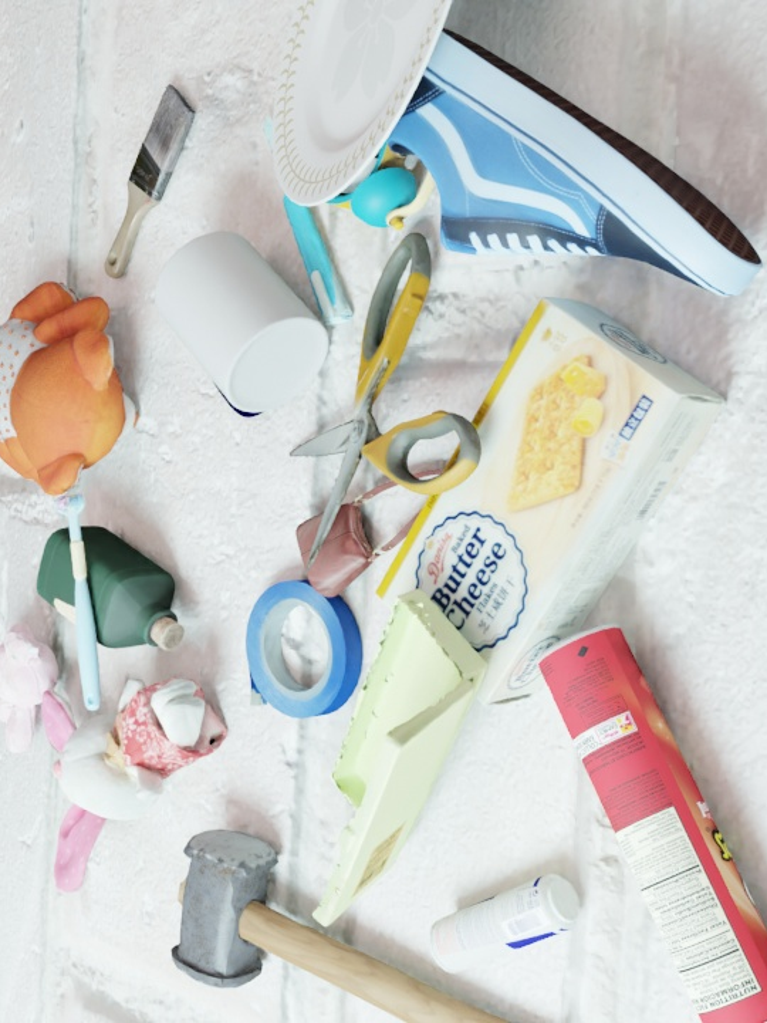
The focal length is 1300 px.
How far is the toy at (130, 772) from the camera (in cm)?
94.7
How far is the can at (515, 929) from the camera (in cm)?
75.7
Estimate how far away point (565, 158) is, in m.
0.664
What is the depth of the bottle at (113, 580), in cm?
96.4
